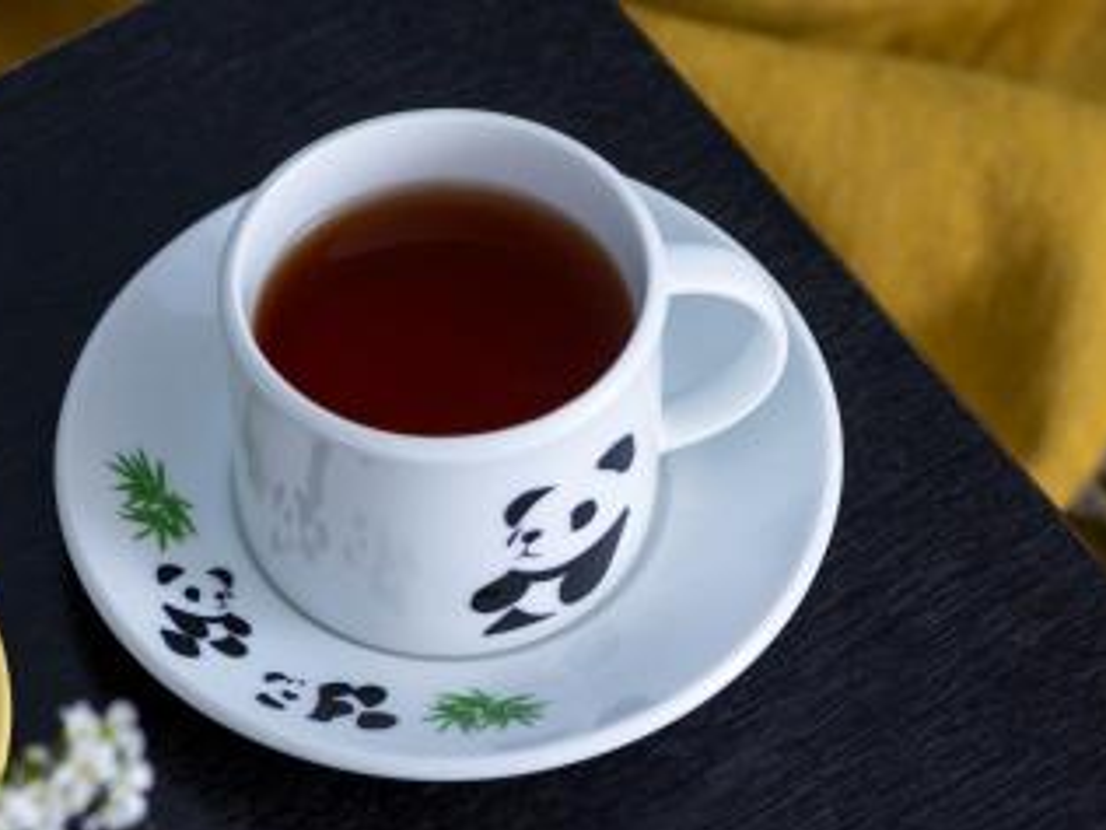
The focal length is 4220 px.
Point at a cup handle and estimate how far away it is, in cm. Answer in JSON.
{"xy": [747, 362], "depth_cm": 82.7}
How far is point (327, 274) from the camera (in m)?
0.83
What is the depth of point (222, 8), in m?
0.93
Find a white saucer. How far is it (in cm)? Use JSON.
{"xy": [393, 698], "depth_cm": 81.3}
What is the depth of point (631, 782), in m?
0.82
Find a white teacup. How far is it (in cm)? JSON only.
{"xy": [481, 488], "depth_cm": 78.0}
